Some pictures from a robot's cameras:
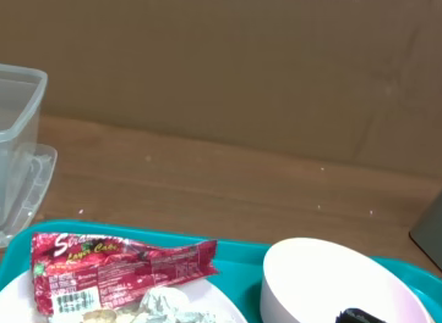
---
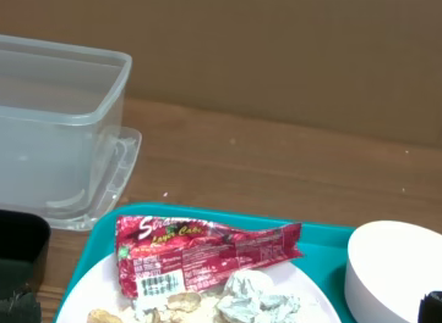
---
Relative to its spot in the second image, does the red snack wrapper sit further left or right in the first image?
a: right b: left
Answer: b
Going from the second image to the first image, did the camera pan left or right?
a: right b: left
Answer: a
